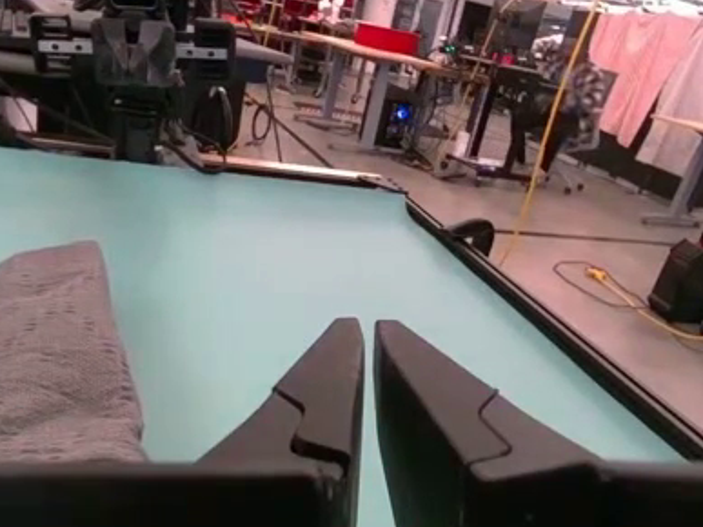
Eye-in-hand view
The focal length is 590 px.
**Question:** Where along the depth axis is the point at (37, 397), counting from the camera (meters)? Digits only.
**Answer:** 0.25

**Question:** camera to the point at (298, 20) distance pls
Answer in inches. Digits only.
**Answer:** 165

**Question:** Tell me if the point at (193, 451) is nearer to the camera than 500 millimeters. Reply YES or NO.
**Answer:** YES

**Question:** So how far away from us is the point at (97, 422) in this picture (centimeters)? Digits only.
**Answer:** 24

